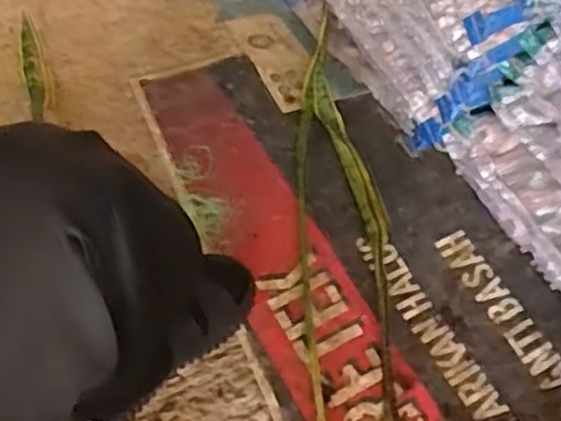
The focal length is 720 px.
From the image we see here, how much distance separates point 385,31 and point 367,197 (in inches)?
8.62

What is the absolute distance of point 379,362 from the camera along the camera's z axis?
2.635 ft

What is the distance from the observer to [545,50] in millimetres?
765

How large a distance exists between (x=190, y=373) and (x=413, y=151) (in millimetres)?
393

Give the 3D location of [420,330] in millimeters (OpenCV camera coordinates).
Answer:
(155, 132, 828)

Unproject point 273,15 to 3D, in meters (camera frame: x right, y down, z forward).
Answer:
(-0.011, -0.292, 1.060)

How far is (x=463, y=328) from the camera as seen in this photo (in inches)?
33.10

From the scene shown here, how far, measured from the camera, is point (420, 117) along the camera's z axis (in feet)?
2.91

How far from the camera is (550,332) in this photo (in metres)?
0.85

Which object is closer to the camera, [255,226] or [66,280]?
[66,280]

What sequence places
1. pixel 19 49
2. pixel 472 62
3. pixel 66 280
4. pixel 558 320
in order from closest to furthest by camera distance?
1. pixel 66 280
2. pixel 472 62
3. pixel 558 320
4. pixel 19 49

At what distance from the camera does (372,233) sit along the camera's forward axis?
857mm

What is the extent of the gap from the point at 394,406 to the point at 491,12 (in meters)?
0.42

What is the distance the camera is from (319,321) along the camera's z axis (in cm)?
81.1

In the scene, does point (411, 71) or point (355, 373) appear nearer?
point (355, 373)

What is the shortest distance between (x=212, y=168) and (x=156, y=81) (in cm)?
15.9

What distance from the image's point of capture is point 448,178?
932 mm

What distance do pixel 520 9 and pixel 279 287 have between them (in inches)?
15.33

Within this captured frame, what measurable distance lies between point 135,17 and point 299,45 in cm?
24.2

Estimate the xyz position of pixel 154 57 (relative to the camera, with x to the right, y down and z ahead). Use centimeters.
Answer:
(-17.7, -21.4, 98.5)

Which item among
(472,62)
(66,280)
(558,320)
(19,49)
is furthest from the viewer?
(19,49)

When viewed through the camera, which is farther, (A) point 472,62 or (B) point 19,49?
(B) point 19,49

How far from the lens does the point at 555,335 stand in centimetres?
84.9
